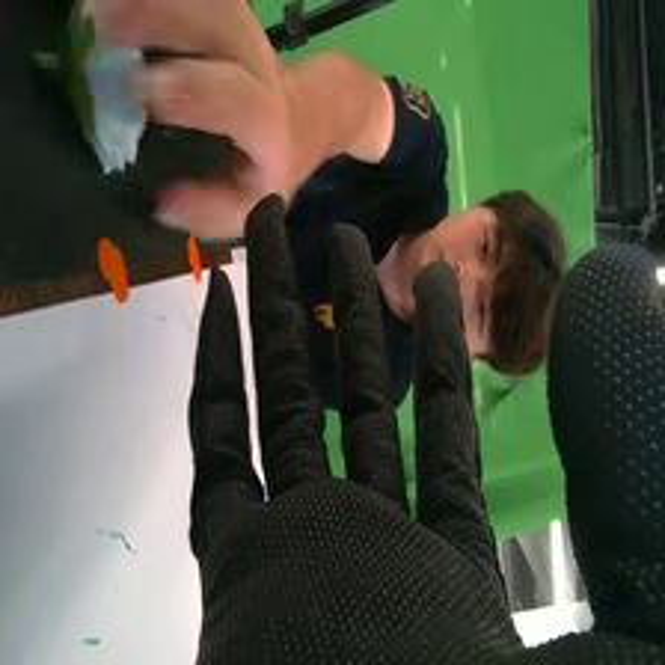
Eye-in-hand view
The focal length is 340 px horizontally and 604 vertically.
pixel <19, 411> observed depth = 0.4 feet
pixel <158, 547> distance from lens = 0.6 feet
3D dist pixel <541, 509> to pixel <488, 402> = 1.2 feet
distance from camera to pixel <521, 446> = 4.7 feet
